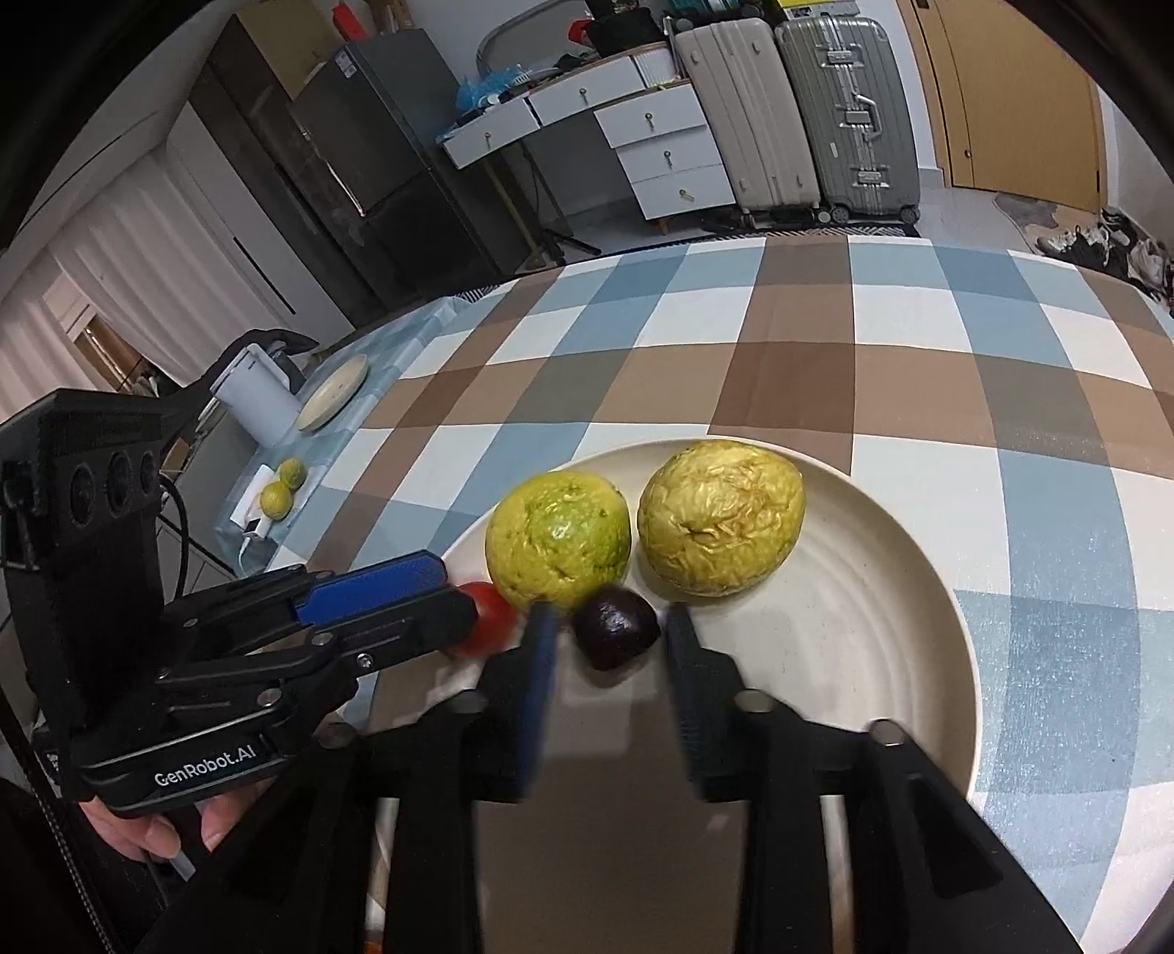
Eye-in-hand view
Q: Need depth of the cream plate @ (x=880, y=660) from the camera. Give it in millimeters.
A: 113 mm
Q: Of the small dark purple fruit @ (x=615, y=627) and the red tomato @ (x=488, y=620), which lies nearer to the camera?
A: the small dark purple fruit
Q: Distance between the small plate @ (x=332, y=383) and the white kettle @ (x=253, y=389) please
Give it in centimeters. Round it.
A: 25 cm
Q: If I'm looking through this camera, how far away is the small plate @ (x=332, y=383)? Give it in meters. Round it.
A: 0.80 m
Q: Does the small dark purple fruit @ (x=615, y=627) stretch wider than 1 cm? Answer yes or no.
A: yes
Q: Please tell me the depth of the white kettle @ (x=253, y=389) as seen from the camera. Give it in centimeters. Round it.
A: 78 cm
